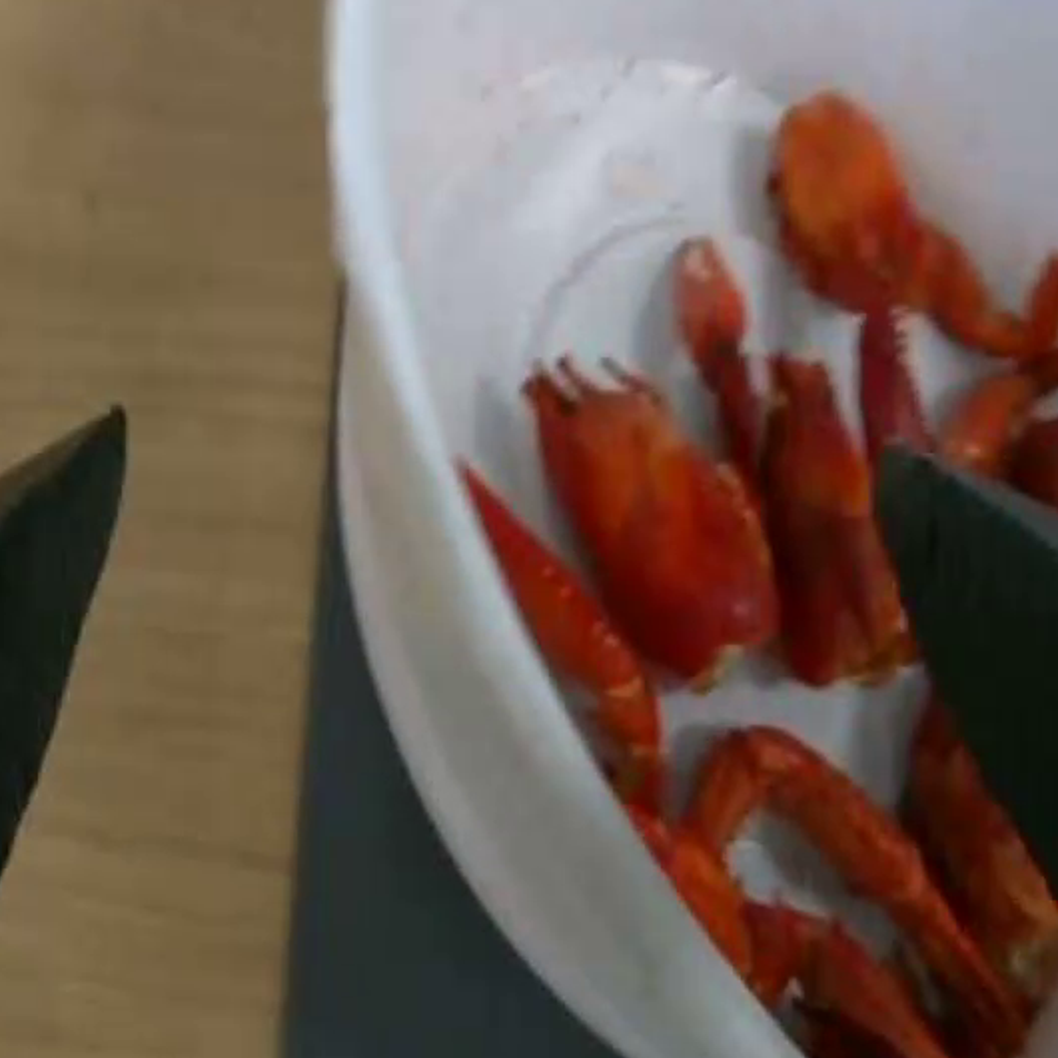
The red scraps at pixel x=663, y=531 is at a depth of 18.7 cm.
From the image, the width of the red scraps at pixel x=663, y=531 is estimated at 3.3 cm.
